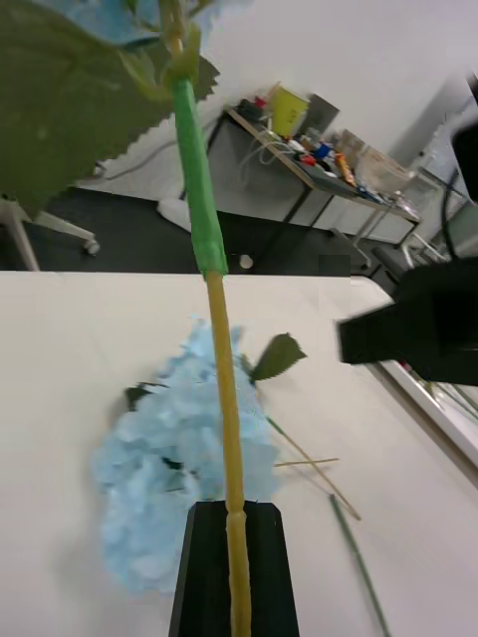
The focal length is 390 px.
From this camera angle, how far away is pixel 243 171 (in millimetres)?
2595

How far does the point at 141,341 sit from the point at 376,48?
2688 millimetres

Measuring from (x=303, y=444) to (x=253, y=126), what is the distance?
1972mm

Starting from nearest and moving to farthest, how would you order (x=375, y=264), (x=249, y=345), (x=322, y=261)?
1. (x=249, y=345)
2. (x=322, y=261)
3. (x=375, y=264)

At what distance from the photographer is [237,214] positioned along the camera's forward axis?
292.9 cm

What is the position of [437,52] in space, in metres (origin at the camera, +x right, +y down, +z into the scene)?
(1.372, -1.826, 2.640)

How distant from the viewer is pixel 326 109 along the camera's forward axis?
2397 millimetres

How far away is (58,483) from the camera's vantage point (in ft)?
1.006

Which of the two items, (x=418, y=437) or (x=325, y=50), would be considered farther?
(x=325, y=50)

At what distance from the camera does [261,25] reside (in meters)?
1.876

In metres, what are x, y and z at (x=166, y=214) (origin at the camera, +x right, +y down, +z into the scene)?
(-0.418, -0.624, 2.331)

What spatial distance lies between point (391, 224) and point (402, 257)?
1592 millimetres

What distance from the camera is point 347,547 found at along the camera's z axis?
0.403 meters

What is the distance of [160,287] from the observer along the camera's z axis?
1.868ft

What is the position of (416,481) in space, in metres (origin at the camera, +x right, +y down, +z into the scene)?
(0.253, 0.229, 0.545)

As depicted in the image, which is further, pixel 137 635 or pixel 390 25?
pixel 390 25

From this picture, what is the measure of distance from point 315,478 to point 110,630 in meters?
0.263

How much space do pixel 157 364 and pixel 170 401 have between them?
0.140 meters

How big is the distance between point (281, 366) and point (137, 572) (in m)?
0.282

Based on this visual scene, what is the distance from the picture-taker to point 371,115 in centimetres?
280.2

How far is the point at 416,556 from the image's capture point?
0.443 meters

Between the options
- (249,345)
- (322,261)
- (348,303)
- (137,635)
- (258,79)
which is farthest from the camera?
(322,261)
